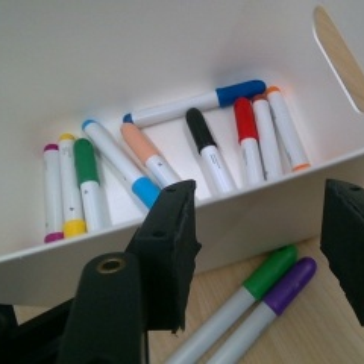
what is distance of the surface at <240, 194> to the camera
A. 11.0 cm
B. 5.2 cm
A. 11.0 cm
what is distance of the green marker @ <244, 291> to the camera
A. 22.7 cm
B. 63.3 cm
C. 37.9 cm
A. 22.7 cm
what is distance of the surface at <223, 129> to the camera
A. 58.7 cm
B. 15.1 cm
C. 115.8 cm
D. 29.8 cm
D. 29.8 cm
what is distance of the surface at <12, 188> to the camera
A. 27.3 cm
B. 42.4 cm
A. 27.3 cm
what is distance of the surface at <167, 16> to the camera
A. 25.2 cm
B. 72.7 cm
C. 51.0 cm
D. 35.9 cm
A. 25.2 cm
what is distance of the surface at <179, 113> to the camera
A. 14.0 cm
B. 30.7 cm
B. 30.7 cm
